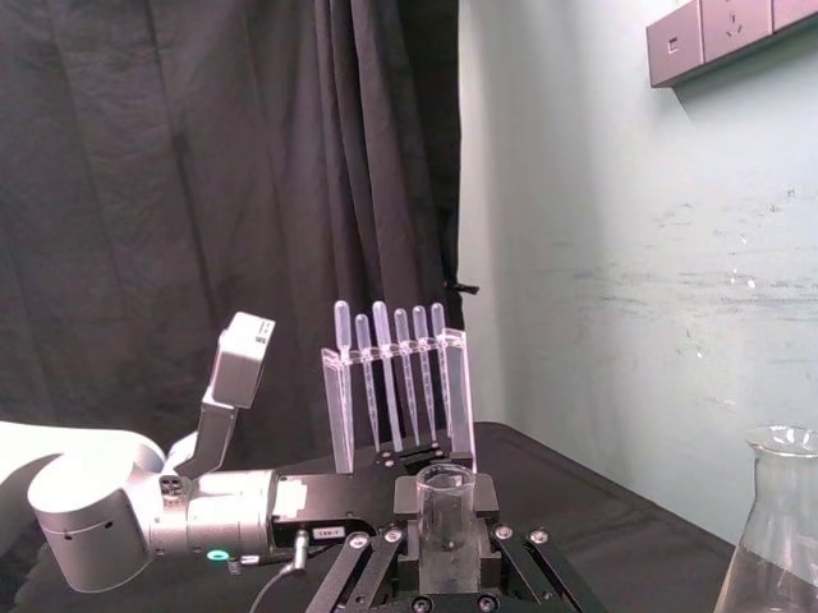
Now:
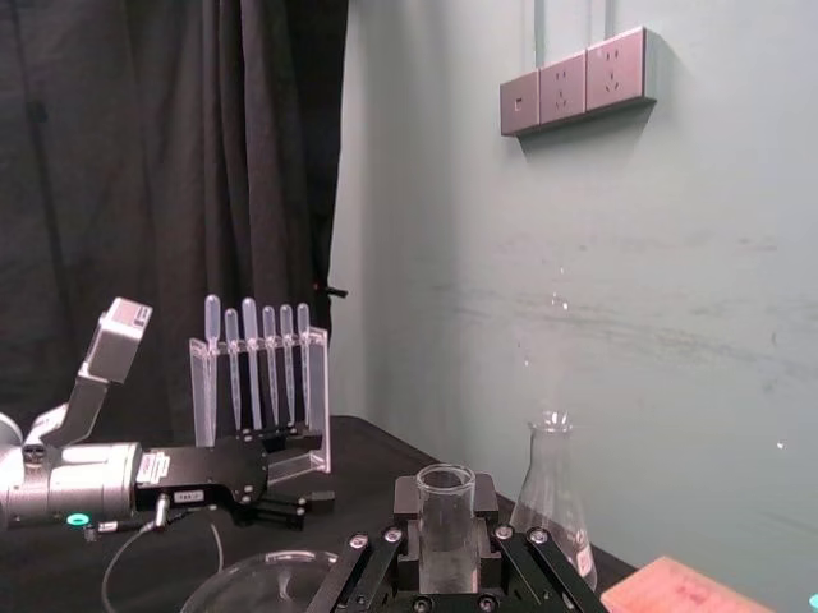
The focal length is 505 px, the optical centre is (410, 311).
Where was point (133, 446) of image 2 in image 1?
[268, 474]
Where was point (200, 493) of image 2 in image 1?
[340, 529]
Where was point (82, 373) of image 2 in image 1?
[206, 399]
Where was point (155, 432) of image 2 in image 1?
[300, 438]
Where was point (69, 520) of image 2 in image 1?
[210, 556]
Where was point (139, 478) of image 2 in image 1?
[276, 511]
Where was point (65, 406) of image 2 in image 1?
[196, 435]
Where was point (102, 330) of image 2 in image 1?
[222, 351]
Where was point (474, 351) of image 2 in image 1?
[631, 344]
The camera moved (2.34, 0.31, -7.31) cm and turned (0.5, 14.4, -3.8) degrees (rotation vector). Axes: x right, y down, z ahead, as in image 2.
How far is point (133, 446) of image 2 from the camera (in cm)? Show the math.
Same point in image 1: (268, 474)
Lens distortion: small
With the camera's turn undone = (268, 474) rotated by (-0.5, -14.4, 3.8) degrees = (104, 483)
Shift in y = 483 - 446 = 37 px
Pixels from centre = 483 - 311 = 172 px
Depth = (focal length * move down - pixels from centre * move ahead) / shift = (505 * 0.31 - 172 * (-7.31)) / 37 = (156.55 - (-1257.32)) / 37 = 1413.87 / 37 = 38.2 cm
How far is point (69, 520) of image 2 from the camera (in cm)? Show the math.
Same point in image 1: (210, 556)
Lens distortion: small
With the camera's turn undone = (210, 556) rotated by (-0.5, -14.4, 3.8) degrees = (22, 579)
Shift in y = 579 - 520 = 59 px
Pixels from centre = 579 - 311 = 268 px
Depth = (focal length * move down - pixels from centre * move ahead) / shift = (505 * 0.31 - 268 * (-7.31)) / 59 = (156.55 - (-1959.08)) / 59 = 2115.63 / 59 = 35.9 cm
